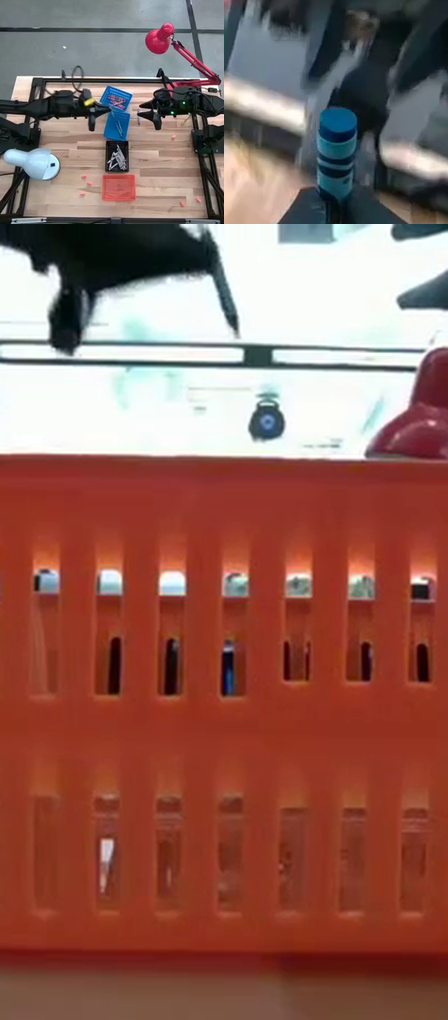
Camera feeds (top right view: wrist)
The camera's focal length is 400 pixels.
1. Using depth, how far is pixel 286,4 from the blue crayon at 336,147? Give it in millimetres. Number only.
213
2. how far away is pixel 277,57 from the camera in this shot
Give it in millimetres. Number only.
1528
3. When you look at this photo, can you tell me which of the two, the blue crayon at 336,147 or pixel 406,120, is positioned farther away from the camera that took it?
pixel 406,120
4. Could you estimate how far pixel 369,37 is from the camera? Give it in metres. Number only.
0.277
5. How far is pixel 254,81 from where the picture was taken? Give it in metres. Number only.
1.585
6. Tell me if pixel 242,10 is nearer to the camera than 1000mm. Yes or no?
No.
